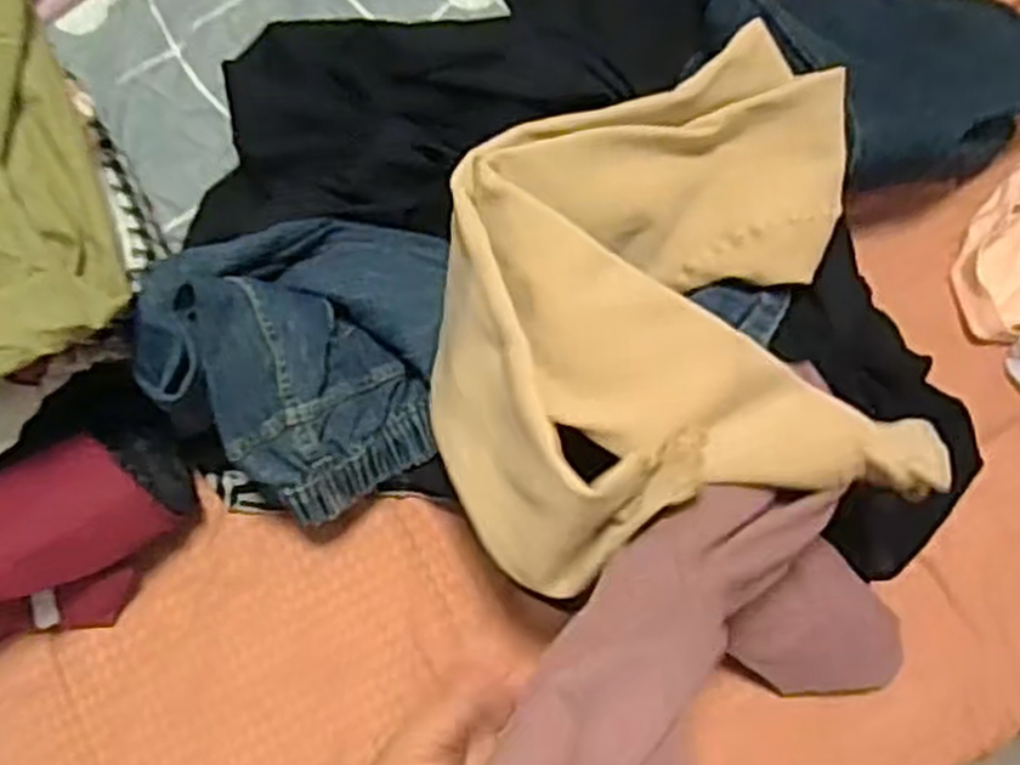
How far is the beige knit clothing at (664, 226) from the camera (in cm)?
62.5
